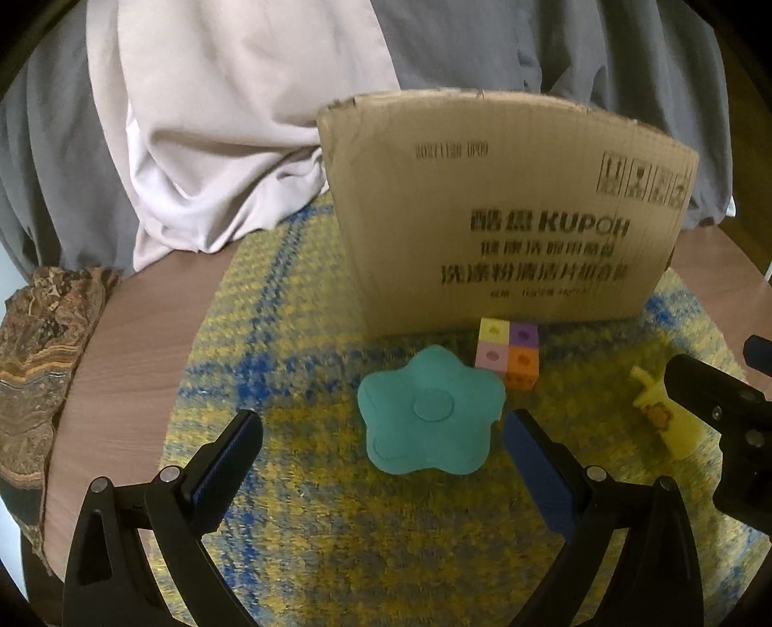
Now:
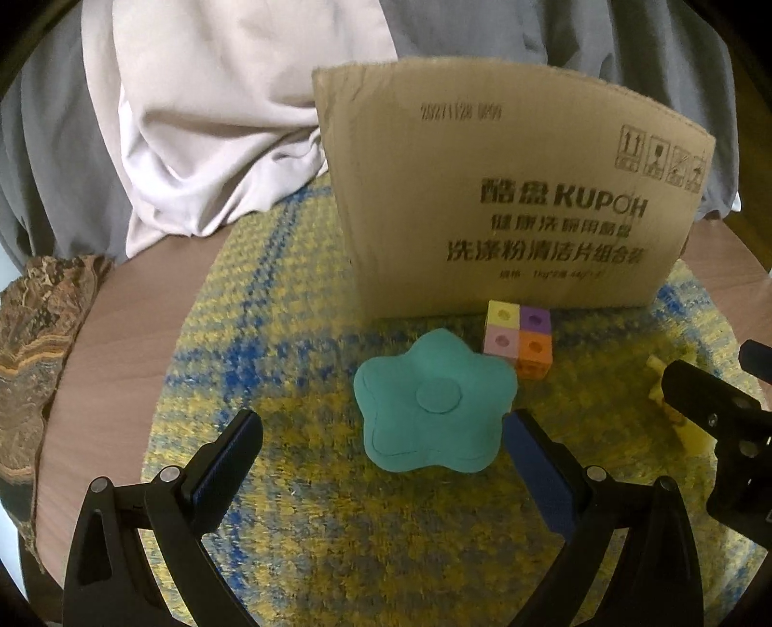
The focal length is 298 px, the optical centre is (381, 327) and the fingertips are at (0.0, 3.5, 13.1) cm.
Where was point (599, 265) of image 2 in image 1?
[584, 282]
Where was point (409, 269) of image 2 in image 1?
[407, 291]
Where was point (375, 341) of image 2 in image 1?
[376, 356]
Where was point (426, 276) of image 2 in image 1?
[423, 296]
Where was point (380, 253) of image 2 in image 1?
[380, 278]
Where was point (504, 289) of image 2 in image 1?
[495, 307]
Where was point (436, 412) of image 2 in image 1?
[431, 420]
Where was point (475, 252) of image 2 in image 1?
[467, 275]
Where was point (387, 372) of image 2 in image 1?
[387, 384]
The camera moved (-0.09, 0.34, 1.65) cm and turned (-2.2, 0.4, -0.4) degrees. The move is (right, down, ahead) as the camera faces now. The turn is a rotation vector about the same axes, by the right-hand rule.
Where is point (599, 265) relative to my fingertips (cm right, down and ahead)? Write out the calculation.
Match in image 1: (584, 282)
Lens distortion: too large to triangulate
Depth by eye ≈ 14.2 cm
Right of the camera ≈ 13.3 cm
Down from the camera ≈ -3.8 cm
From the fingertips = (right, down, depth) − fingertips = (13.3, -3.8, 14.2) − (0.0, 3.5, 13.1) = (13.3, -7.3, 1.1) cm
Would closing now pinch that exact spot? no
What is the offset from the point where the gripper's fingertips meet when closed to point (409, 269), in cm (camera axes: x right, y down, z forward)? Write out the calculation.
Match in image 1: (407, 291)
Lens distortion: small
With the camera's turn undone = (407, 291) rotated by (2.2, -0.4, 0.4) degrees = (405, 280)
Disparity in y = 280 − 269 = 11 px
Pixels from centre = 280 − 327 = -47 px
Depth = (focal length × move down − pixels from centre × move ahead) / disparity = (298 × 0.34 − (-47) × 1.65) / 11 = (101.32 − (-77.55)) / 11 = 178.87 / 11 = 16.3 cm
Right of the camera = (x − centre x) × depth / focal length = (409 − 381) × 16.3 / 298 = 1.5 cm
Down from the camera = (y − centre y) × depth / focal length = (269 − 327) × 16.3 / 298 = -3.2 cm
From the fingertips = (right, down, depth) − fingertips = (1.5, -3.2, 16.3) − (0.0, 3.5, 13.1) = (1.5, -6.7, 3.2) cm
Would closing now pinch that exact spot? no
